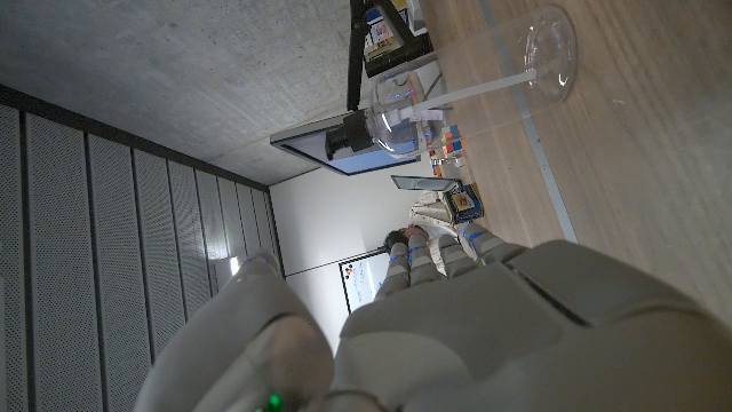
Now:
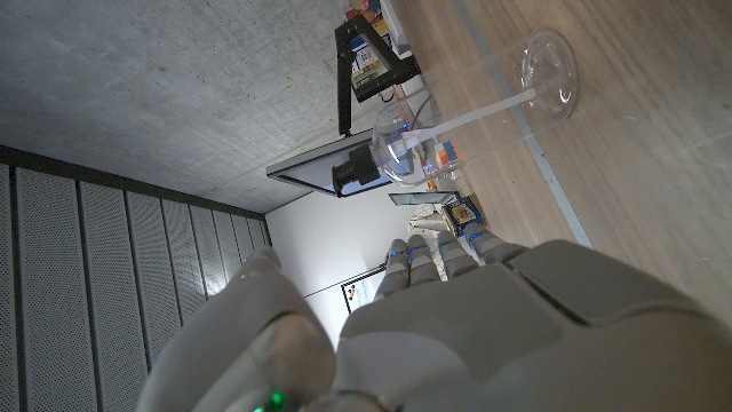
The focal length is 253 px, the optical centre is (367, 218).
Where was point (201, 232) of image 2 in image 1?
[206, 200]
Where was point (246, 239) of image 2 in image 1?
[249, 211]
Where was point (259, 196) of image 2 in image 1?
[264, 167]
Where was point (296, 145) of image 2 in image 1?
[305, 119]
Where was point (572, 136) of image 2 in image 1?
[566, 121]
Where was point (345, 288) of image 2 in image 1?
[343, 267]
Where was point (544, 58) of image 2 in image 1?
[548, 38]
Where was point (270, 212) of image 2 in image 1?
[274, 184]
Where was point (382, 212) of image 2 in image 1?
[385, 194]
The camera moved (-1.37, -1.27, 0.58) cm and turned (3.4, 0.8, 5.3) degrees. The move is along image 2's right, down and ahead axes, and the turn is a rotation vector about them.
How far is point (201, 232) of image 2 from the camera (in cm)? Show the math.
In image 1: (206, 200)
Lens distortion: small
Without the rotation = (206, 200) rotated by (-3.4, -0.8, -5.3) degrees = (201, 230)
Shift in y = 230 - 232 = -2 px, too small to triangulate
Depth by eye ≈ 176.4 cm
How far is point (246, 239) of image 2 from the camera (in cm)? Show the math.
In image 1: (249, 211)
Lens distortion: small
Without the rotation = (249, 211) rotated by (-3.4, -0.8, -5.3) degrees = (245, 237)
Shift in y = 237 - 239 = -2 px, too small to triangulate
Depth by eye ≈ 216.2 cm
